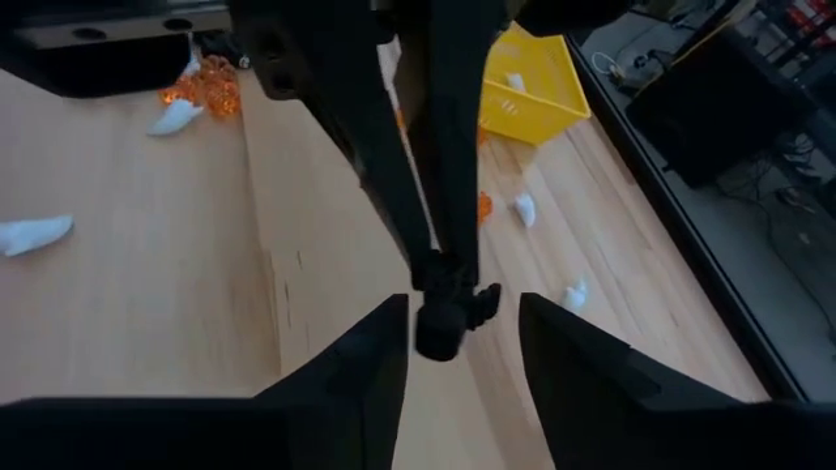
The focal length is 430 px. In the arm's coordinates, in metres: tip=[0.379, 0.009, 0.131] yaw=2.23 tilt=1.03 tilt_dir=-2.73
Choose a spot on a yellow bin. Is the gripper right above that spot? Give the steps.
Yellow bin: at (529, 115)
Going straight down, the gripper lands at: (464, 308)
Gap right in the picture ≈ 0.128 m
Gap up in the picture ≈ 0.253 m
Picture right, in the arm's axes = (cos(yaw), sin(yaw)) = (cos(2.23), sin(2.23)) = (-0.612, 0.790)
Picture up, in the arm's axes = (-sin(yaw), cos(yaw)) = (-0.790, -0.612)
Move = gap right × picture right + gap up × picture up = 0.128 × (-0.612, 0.790) + 0.253 × (-0.790, -0.612) = (-0.278, -0.054) m
Goal = tip + move = (0.379, 0.009) + (-0.278, -0.054) = (0.101, -0.045) m
Distance to move = √((-0.278)² + (-0.054)²) = 0.283 m
Lined up (within 0.02 m)? 0.283 ≥ 0.02, so no
